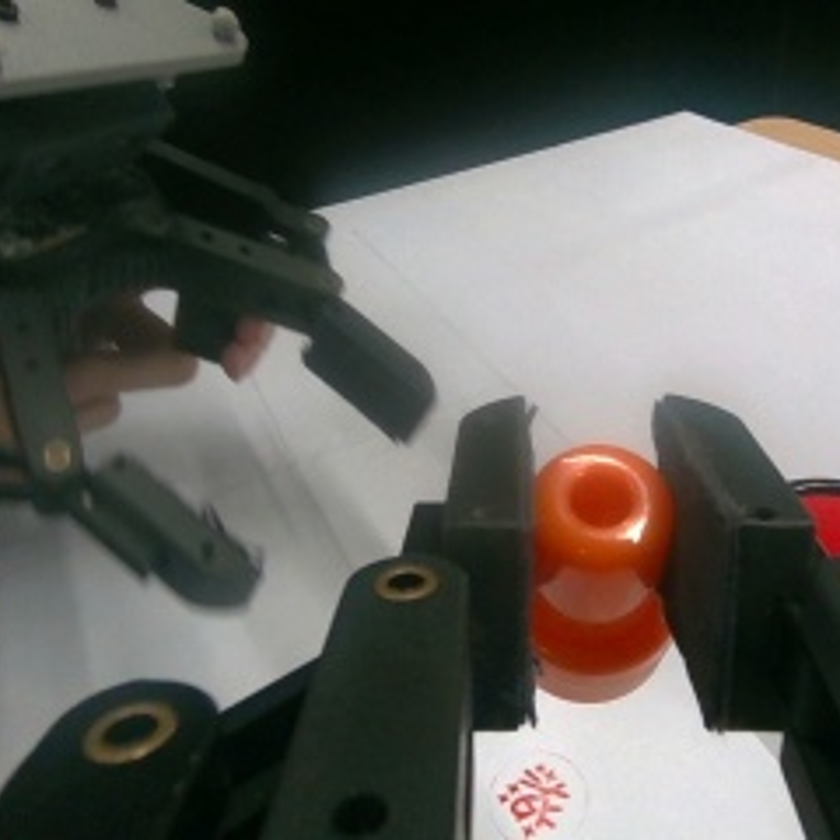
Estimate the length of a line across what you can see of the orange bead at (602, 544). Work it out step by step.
Actual size ≈ 3.4 cm
Opposite edges: (598, 699), (605, 447)
Size in the image = √((605 − 598)² + (699 − 447)²) = 252 px
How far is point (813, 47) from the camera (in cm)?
115.3
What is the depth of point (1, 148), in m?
0.145
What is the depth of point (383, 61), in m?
0.612
